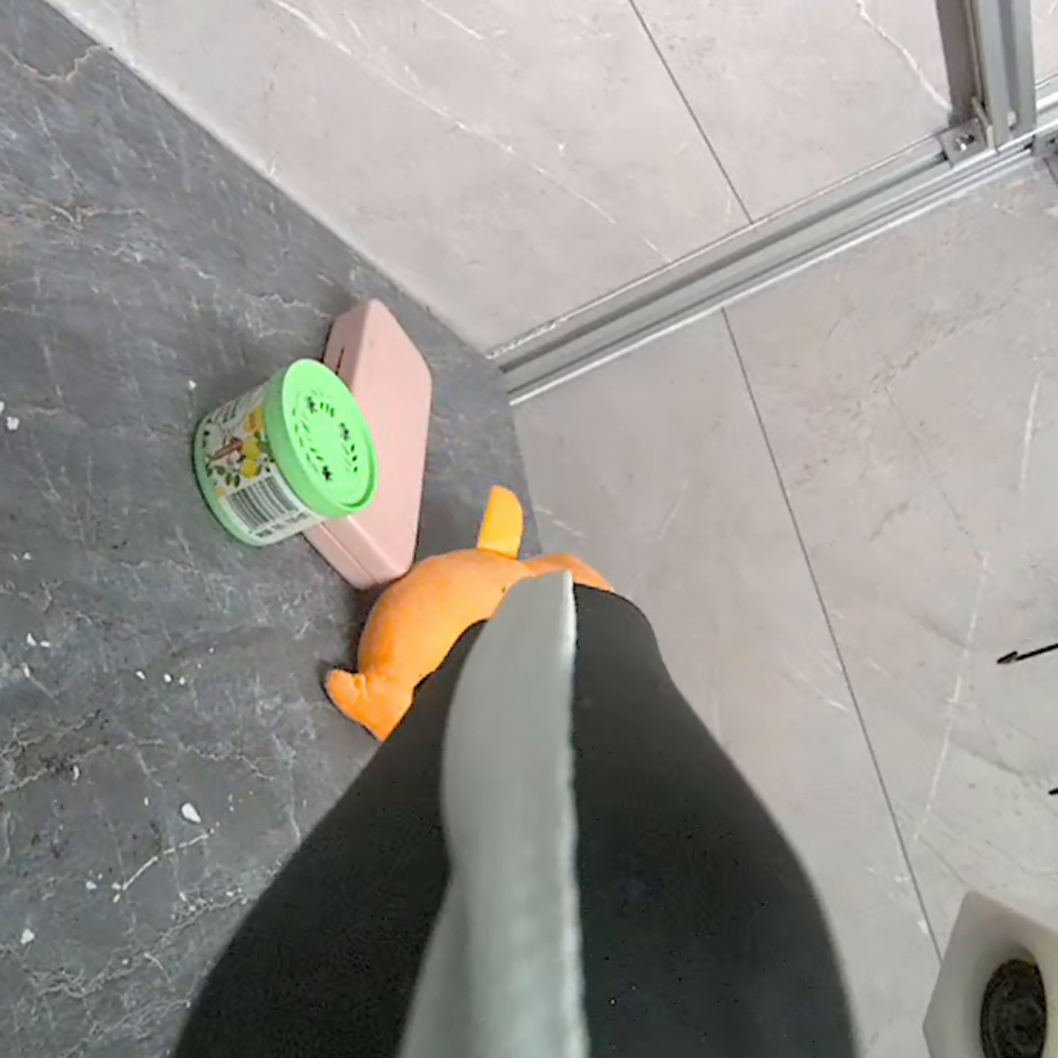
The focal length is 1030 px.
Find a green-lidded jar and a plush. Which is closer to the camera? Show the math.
Green-lidded jar: pixel (287, 443), depth ≈ 42.9 cm
Plush: pixel (450, 591), depth ≈ 52.2 cm
Comparison: 42.9 < 52.2
Answer: green-lidded jar
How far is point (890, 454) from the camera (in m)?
0.742
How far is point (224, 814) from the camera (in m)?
0.391
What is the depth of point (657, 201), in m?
0.751
